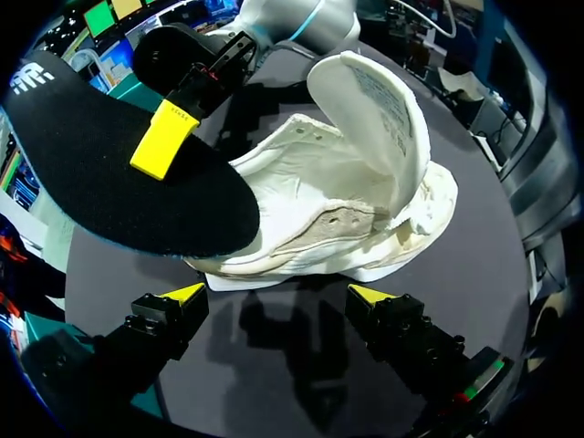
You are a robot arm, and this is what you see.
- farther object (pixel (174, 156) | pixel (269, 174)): pixel (269, 174)
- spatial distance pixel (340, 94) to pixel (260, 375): 230 millimeters
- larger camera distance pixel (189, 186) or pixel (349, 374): pixel (349, 374)
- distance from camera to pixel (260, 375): 142 millimeters
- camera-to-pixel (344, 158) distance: 142 millimeters
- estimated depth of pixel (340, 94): 78 millimeters
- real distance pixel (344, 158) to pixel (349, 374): 198 millimeters
